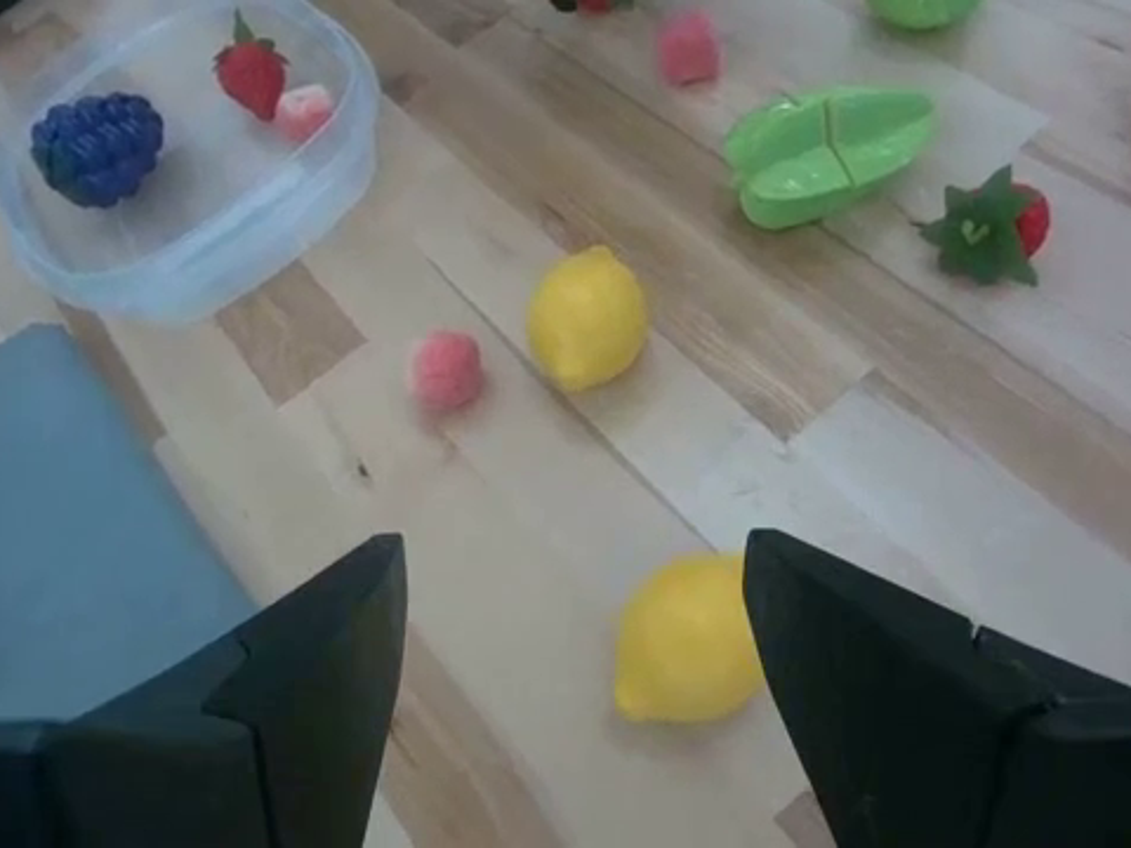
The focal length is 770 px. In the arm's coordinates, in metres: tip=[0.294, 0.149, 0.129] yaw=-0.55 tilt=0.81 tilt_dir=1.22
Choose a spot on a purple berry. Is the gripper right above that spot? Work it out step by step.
Purple berry: pixel (97, 142)
Going straight down, the gripper lands at: (629, 667)
Gap right in the image ≈ -0.228 m
Gap up in the image ≈ 0.237 m
Image right, in the arm's axes = (cos(yaw), sin(yaw)) = (cos(-0.55), sin(-0.55)) = (0.853, -0.523)
Image up, in the arm's axes = (-sin(yaw), cos(yaw)) = (0.523, 0.853)
Move = gap right × image right + gap up × image up = -0.228 × (0.853, -0.523) + 0.237 × (0.523, 0.853) = (-0.071, 0.321) m
New position = tip + move = (0.294, 0.149) + (-0.071, 0.321) = (0.223, 0.470) m
Distance to move = √((-0.071)² + 0.321²) = 0.329 m
Lined up (within 0.02 m)? 0.329 ≥ 0.02, so no
